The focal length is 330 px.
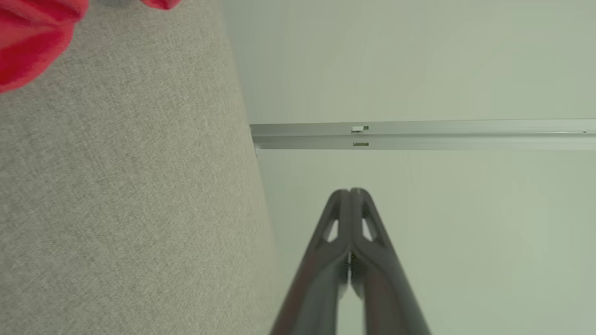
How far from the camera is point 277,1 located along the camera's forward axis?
0.588 meters

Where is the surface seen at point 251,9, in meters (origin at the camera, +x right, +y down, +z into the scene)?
(-0.081, -0.280, 0.607)

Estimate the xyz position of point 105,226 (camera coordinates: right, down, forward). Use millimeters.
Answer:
(-107, 33, 194)

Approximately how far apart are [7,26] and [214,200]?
0.208 meters

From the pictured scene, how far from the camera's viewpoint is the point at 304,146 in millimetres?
727

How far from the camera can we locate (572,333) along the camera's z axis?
800mm

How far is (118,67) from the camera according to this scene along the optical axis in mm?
207

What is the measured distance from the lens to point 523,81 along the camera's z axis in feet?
1.805

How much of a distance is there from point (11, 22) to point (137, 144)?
104mm

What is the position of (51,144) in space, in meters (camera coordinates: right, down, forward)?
(-0.115, -0.011, 0.166)

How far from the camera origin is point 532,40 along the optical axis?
20.28 inches

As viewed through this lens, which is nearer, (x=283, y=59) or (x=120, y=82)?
(x=120, y=82)

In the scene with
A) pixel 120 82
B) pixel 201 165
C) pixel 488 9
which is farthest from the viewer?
pixel 488 9

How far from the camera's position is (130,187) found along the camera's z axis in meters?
0.213

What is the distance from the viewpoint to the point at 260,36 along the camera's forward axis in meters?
0.628

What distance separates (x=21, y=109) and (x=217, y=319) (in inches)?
9.27

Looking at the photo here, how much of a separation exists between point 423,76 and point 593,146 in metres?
0.366

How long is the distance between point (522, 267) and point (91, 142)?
2.911ft

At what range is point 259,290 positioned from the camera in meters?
0.414

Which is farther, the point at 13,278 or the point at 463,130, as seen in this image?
the point at 463,130

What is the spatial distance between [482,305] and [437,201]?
364 mm

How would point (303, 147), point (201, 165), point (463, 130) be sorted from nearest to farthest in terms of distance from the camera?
point (201, 165) < point (463, 130) < point (303, 147)
